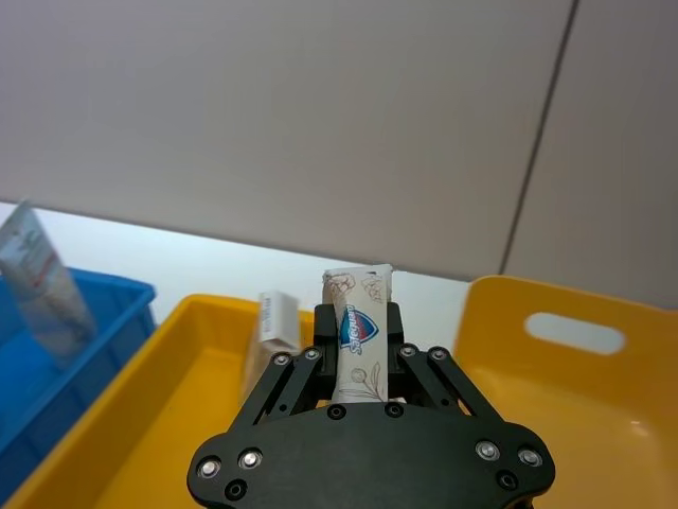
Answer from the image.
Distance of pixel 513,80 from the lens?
Approx. 0.419 metres

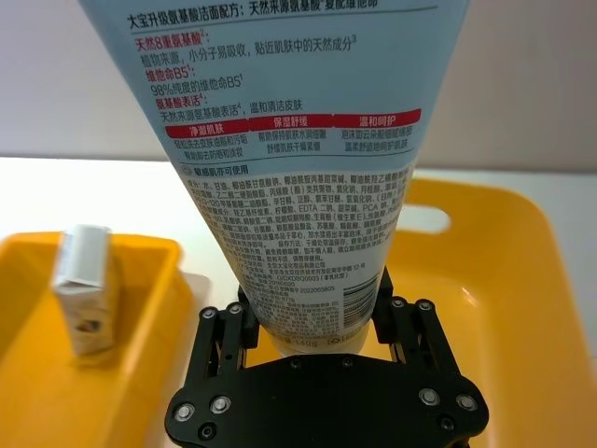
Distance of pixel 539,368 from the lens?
Approx. 0.253 metres

